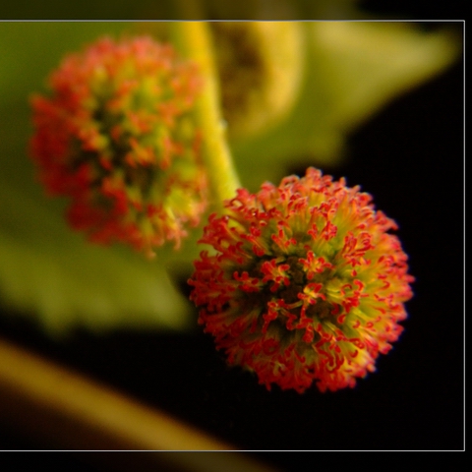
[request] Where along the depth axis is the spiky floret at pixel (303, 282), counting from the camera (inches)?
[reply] 2in
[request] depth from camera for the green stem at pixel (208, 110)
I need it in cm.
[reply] 6cm
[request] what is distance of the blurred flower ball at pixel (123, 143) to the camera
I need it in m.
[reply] 0.06m
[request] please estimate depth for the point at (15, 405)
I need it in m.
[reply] 0.07m
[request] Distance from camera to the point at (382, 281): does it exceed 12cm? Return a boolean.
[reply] false
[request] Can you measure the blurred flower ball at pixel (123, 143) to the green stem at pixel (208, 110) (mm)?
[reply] 7mm
